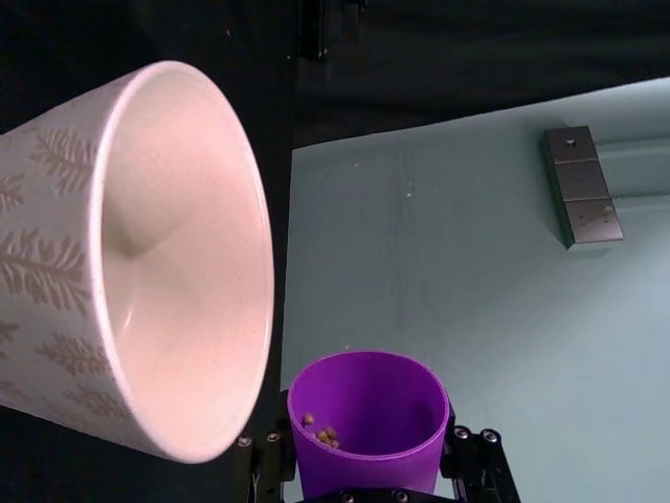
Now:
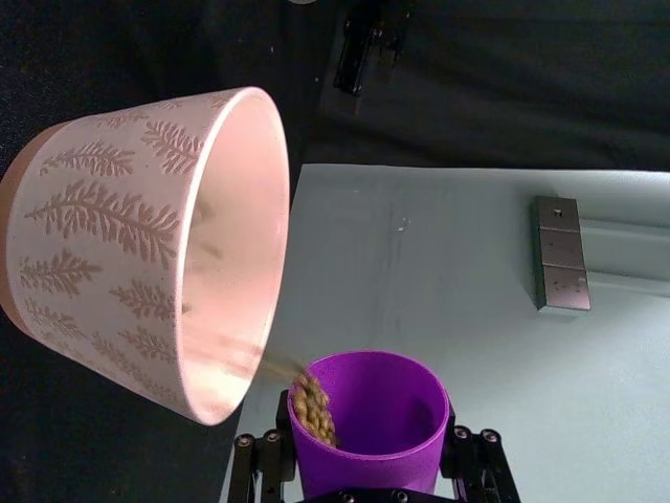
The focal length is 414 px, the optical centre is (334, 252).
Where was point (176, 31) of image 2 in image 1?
[99, 29]
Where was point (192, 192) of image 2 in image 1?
[93, 213]
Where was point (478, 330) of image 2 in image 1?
[508, 282]
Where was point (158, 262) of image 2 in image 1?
[74, 308]
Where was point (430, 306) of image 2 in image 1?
[454, 267]
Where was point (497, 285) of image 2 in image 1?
[520, 232]
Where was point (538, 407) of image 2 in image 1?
[585, 349]
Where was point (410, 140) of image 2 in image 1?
[401, 100]
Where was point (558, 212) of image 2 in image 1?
[571, 142]
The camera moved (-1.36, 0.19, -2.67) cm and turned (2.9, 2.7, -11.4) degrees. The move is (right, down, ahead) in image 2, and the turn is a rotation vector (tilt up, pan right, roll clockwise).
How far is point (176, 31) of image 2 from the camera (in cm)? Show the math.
In image 1: (99, 29)
Lens distortion: small
With the camera's turn undone = (99, 29) rotated by (-2.9, -2.7, 11.4) degrees = (127, 7)
Shift in x = 127 - 176 = -49 px
Pixels from centre = 127 - 334 = -207 px
Depth = (focal length × move right - pixels from centre × move ahead) / shift = (414 × (-1.36) - (-207) × (-2.67)) / (-49) = (-563.04 - 552.69) / (-49) = -1115.73 / (-49) = 22.8 cm
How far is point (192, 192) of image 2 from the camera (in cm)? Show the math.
In image 1: (93, 213)
Lens distortion: small
With the camera's turn undone = (93, 213) rotated by (-2.9, -2.7, 11.4) degrees = (79, 183)
Shift in x = 79 - 192 = -113 px
Pixels from centre = 79 - 334 = -255 px
Depth = (focal length × move right - pixels from centre × move ahead) / shift = (414 × (-1.36) - (-255) × (-2.67)) / (-113) = (-563.04 - 680.85) / (-113) = -1243.89 / (-113) = 11.0 cm
